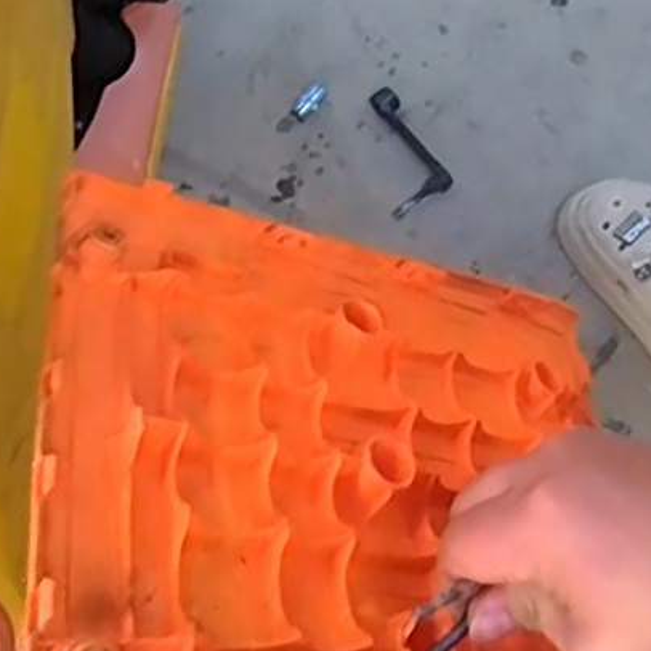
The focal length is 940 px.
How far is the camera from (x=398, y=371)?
0.469 m

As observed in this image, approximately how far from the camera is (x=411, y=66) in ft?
3.176

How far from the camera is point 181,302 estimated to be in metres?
0.406

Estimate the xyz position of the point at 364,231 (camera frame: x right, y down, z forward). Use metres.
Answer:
(0.040, -0.095, 0.933)

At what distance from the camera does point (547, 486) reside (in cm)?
31.1

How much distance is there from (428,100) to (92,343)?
2.169 ft

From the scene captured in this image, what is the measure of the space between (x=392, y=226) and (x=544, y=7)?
30.6 cm

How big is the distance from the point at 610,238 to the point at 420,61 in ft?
0.927

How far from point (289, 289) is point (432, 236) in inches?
19.91

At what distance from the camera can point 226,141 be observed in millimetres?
955

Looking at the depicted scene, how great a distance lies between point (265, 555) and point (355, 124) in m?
0.664

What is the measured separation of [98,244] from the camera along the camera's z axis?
0.391 m

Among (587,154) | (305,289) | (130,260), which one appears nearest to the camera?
(130,260)

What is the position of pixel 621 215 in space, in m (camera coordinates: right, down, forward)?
(0.277, -0.103, 0.855)

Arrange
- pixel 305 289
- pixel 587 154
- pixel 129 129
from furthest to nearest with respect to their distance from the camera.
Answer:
pixel 587 154 > pixel 129 129 > pixel 305 289

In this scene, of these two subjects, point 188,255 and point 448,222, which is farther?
point 448,222

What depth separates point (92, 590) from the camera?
318mm

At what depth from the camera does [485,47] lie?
0.969 metres

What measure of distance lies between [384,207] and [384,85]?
0.139m

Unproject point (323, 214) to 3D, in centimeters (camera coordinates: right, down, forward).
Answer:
(-0.2, -11.2, 93.1)

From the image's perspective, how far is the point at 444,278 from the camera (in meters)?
0.523

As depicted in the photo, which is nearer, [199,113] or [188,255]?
[188,255]
